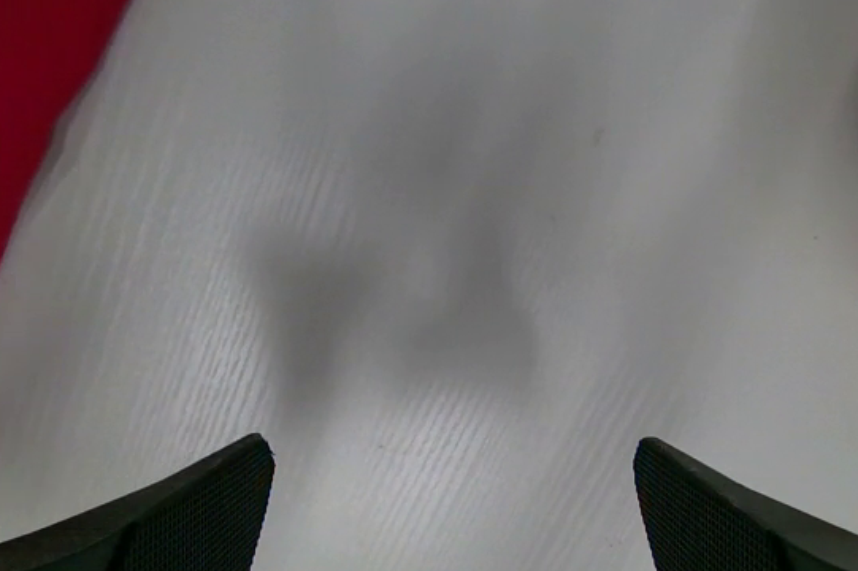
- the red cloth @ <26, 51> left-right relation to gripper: Left.
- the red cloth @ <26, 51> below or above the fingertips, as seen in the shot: Above.
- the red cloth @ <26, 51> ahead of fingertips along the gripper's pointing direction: 0.086 meters.
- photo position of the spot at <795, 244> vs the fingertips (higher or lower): Higher.
